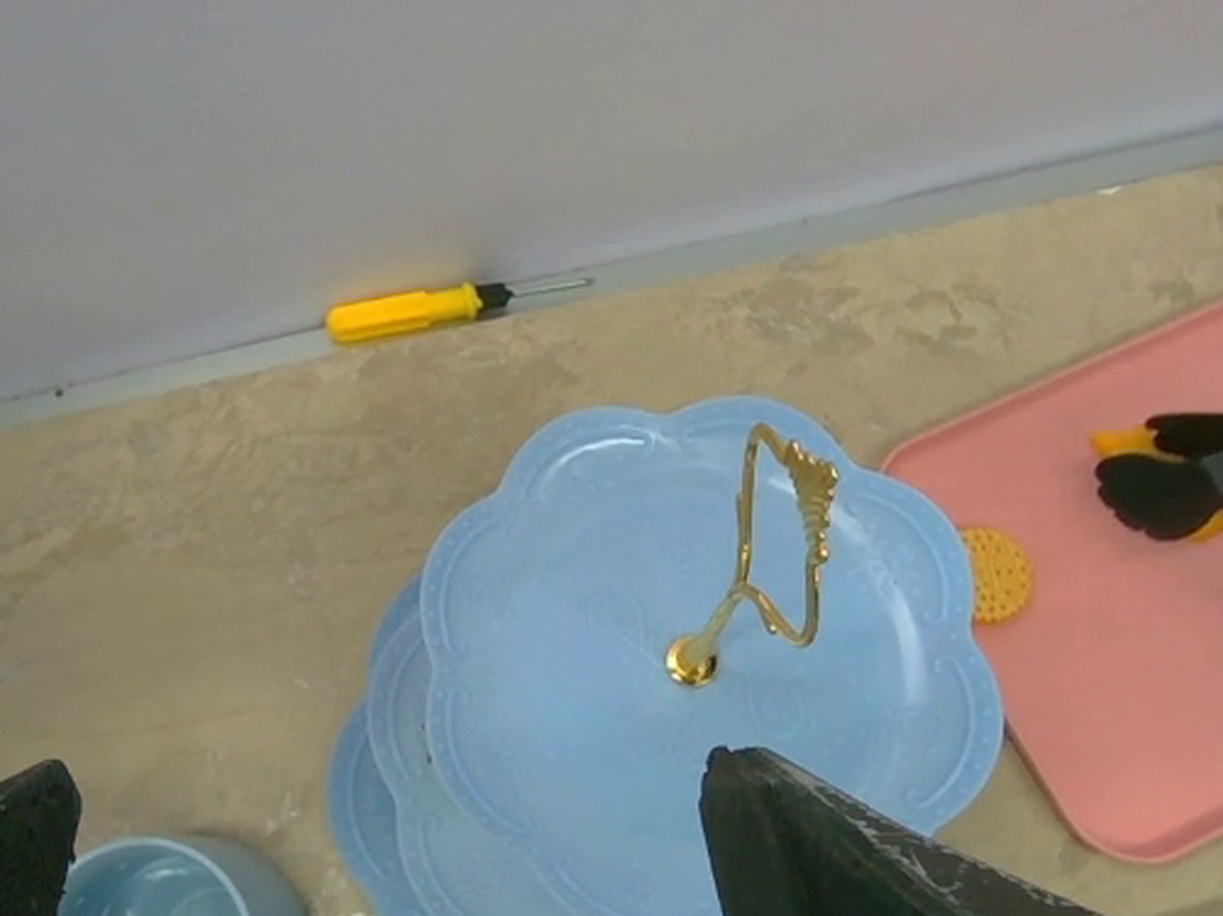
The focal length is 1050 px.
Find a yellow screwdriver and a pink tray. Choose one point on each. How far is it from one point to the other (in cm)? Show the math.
Yellow screwdriver: pixel (433, 306), depth ~ 57.2 cm
Pink tray: pixel (1209, 682), depth ~ 48.4 cm
Difference in the image plane ~ 41.4 cm
Depth difference = 57.2 - 48.4 = 8.8 cm
Distance = sqrt(difference in the image plane**2 + depth difference**2) = sqrt(41.4**2 + 8.8**2) = 42.3 cm
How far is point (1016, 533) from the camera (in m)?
0.510
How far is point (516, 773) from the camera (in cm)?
28.0
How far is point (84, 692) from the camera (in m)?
0.509
